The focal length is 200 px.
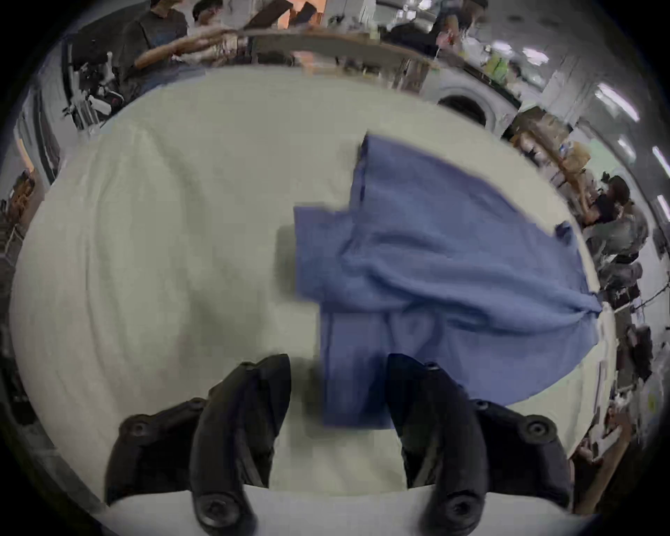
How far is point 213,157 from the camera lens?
158 mm

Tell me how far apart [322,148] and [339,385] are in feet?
0.710

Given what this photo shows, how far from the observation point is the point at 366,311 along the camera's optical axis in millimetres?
123

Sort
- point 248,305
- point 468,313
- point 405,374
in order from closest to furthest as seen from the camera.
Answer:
point 405,374 < point 248,305 < point 468,313

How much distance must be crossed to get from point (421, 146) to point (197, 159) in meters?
0.296

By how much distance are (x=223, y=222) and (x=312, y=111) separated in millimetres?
234

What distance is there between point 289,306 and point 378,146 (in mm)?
182

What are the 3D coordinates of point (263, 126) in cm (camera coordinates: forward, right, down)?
(19.6, -8.9, -17.6)

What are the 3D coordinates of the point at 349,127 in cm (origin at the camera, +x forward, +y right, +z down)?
(22.5, 1.9, -19.0)

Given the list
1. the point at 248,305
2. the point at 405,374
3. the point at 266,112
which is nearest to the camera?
the point at 405,374

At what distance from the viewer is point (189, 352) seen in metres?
0.090

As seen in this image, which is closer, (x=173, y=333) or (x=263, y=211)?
(x=173, y=333)

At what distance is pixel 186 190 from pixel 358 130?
0.221 m

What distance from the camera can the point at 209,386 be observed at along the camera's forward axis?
8.5 centimetres

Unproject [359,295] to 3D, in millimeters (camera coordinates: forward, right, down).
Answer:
(123, 16, 17)

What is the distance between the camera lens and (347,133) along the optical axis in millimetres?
216

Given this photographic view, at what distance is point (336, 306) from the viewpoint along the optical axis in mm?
120

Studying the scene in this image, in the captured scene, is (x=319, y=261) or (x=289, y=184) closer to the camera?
(x=319, y=261)

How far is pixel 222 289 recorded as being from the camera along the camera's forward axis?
0.111 metres

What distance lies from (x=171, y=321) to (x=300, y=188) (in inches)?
5.46

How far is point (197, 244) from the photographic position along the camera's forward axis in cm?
11.9

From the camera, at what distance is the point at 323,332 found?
0.113 meters

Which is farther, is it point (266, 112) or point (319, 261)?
point (266, 112)
